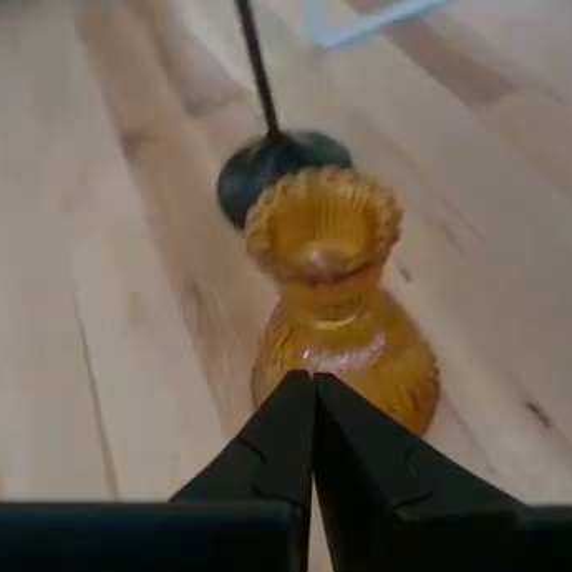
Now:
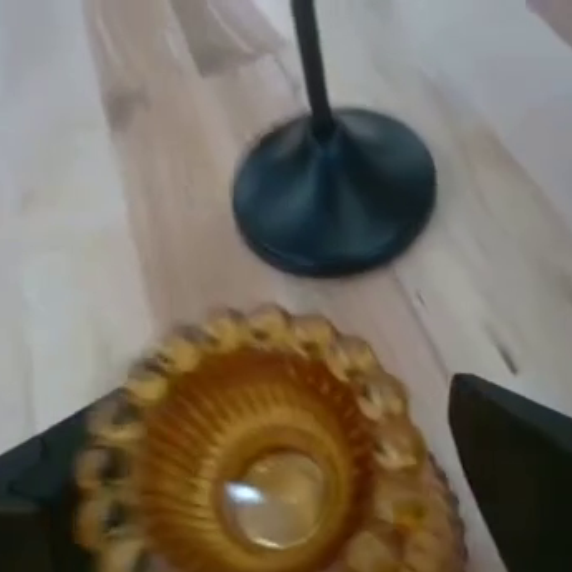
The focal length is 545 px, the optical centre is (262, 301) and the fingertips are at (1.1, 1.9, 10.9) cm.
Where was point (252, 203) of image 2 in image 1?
[231, 193]
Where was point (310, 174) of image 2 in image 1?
[268, 167]
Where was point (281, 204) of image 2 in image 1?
[250, 190]
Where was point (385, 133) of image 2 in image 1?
[318, 141]
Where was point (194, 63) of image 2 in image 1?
[184, 110]
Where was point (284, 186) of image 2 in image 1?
[251, 178]
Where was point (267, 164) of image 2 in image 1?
[240, 167]
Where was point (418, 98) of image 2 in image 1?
[341, 121]
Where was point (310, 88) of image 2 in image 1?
[266, 115]
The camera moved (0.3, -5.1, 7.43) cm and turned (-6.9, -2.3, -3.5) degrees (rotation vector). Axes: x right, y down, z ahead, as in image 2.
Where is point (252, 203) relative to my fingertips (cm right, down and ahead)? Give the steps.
Same point in image 1: (231, 193)
Lens distortion: small
With the camera's turn undone = (231, 193) rotated by (6.9, 2.3, 3.5) degrees = (261, 122)
Parallax in y = 122 − 203 = -81 px
Pixels from centre = 122 − 301 = -179 px
Depth = (focal length × move down − pixels from centre × move ahead) / parallax = (545 × (-5.1) − (-179) × 7.43) / (-81) = (-2779.5 − (-1329.97)) / (-81) = -1449.53 / (-81) = 17.9 cm
Right of the camera = (x − centre x) × depth / focal length = (252 − 262) × 17.9 / 545 = -0.3 cm
Down from the camera = (y − centre y) × depth / focal length = (203 − 301) × 17.9 / 545 = -3.2 cm
From the fingertips = (right, down, depth) − fingertips = (-0.3, -3.2, 17.9) − (1.1, 1.9, 10.9) = (-1.4, -5.1, 7.0) cm
Between the fingers? no
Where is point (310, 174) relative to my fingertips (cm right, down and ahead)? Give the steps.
Same point in image 1: (268, 167)
Lens distortion: small
With the camera's turn undone = (268, 167) rotated by (6.9, 2.3, 3.5) degrees = (301, 96)
Parallax in y = 96 − 174 = -78 px
Pixels from centre = 96 − 301 = -205 px
Depth = (focal length × move down − pixels from centre × move ahead) / parallax = (545 × (-5.1) − (-205) × 7.43) / (-78) = (-2779.5 − (-1523.15)) / (-78) = -1256.35 / (-78) = 16.1 cm
Right of the camera = (x − centre x) × depth / focal length = (310 − 262) × 16.1 / 545 = 1.4 cm
Down from the camera = (y − centre y) × depth / focal length = (174 − 301) × 16.1 / 545 = -3.8 cm
From the fingertips = (right, down, depth) − fingertips = (1.4, -3.8, 16.1) − (1.1, 1.9, 10.9) = (0.3, -5.7, 5.2) cm
Between the fingers? no
